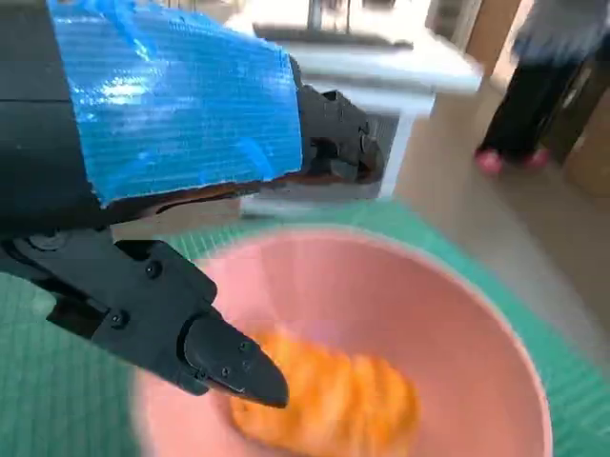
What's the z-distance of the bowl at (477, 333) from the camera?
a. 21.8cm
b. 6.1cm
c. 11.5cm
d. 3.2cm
a
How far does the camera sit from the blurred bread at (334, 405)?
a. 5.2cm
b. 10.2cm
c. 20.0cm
c
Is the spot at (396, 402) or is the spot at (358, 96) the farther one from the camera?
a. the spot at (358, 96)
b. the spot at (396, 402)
a
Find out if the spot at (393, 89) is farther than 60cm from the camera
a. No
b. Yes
b
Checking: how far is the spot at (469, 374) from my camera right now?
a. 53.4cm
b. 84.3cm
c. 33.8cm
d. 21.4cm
d
